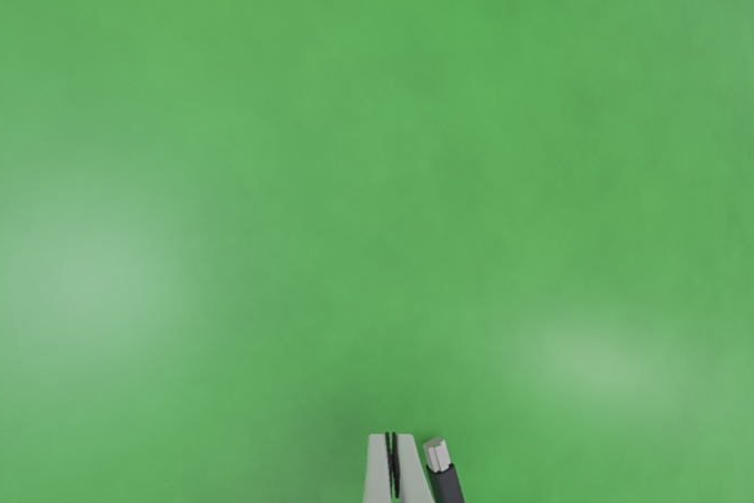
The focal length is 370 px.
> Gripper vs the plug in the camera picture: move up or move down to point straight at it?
Down
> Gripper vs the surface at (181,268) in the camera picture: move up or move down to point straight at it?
Up
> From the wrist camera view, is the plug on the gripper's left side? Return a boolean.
False
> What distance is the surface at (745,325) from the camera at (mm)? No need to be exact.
Approximately 350 mm
